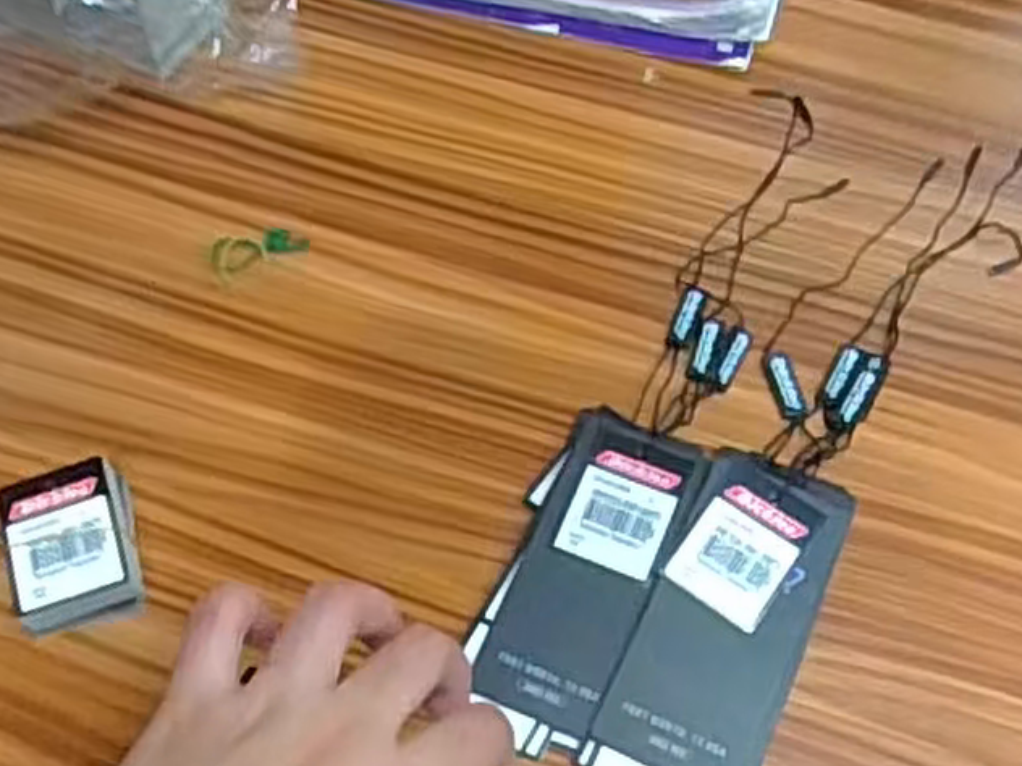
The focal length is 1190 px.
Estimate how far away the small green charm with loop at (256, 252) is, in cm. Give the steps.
Endpoints: (210, 269), (306, 238)
Actual size: about 4.1 cm
Apparent size = sqrt((306 - 210)^2 + (269 - 238)^2) = 101 px
Depth = focal length * actual size / apparent size = 1190 * 4.1 / 101 = 48.3 cm
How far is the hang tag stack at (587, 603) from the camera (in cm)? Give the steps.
Endpoints: (657, 435), (517, 750)
Actual size: about 11.9 cm
Apparent size = sqrt((657 - 517)^2 + (750 - 435)^2) = 345 px
Depth = focal length * actual size / apparent size = 1190 * 11.9 / 345 = 41.0 cm
